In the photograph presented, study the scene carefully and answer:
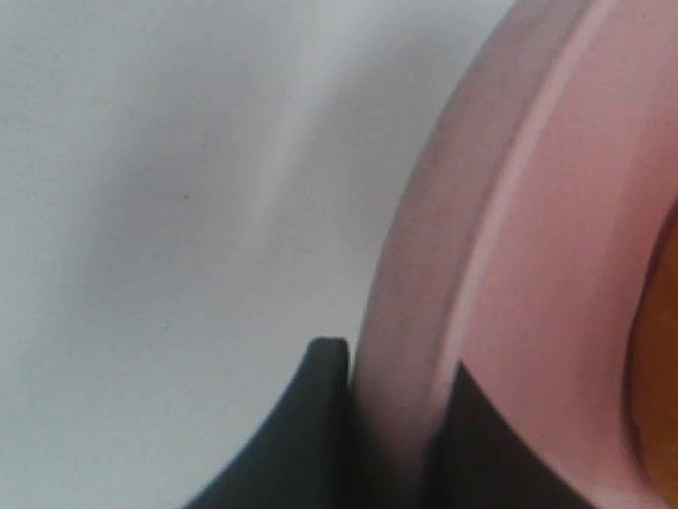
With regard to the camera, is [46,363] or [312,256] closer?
[46,363]

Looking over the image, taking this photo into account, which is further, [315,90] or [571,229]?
[315,90]

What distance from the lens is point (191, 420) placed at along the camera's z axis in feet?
0.724

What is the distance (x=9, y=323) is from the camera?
19.3cm

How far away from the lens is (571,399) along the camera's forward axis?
0.153 metres

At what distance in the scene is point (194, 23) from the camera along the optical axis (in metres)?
0.211

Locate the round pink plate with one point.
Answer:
(521, 167)

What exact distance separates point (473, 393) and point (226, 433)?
144 millimetres

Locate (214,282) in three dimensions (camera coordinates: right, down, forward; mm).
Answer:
(-36, 8, 220)

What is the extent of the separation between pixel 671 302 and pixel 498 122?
8.8 centimetres

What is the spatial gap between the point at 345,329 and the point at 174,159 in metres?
0.080

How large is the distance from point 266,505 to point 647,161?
116mm

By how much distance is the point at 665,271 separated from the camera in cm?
15.9

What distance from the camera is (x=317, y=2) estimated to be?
23.2cm

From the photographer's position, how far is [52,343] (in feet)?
0.652

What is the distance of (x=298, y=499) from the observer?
0.246 feet

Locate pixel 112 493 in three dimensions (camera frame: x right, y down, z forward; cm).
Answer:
(-6.1, 6.4, 21.1)

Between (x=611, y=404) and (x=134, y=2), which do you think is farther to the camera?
(x=134, y=2)
